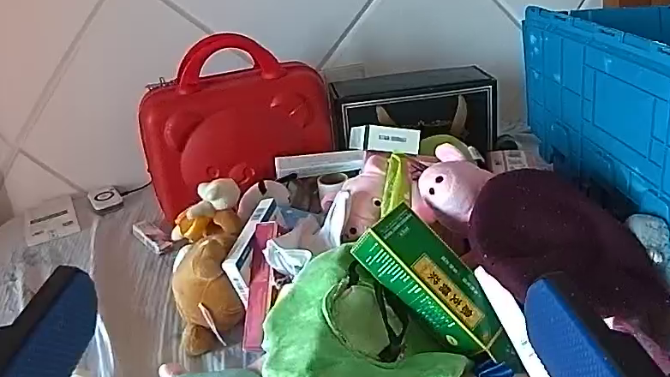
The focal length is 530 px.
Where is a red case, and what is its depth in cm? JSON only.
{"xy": [234, 130], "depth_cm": 77.4}
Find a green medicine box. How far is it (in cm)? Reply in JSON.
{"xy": [429, 284], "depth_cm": 44.6}
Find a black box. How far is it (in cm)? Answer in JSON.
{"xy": [416, 104], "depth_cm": 84.8}
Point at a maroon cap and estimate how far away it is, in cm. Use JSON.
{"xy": [558, 237], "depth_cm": 45.4}
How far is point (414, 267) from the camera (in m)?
0.453
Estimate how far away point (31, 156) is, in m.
0.976
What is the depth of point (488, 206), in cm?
47.6
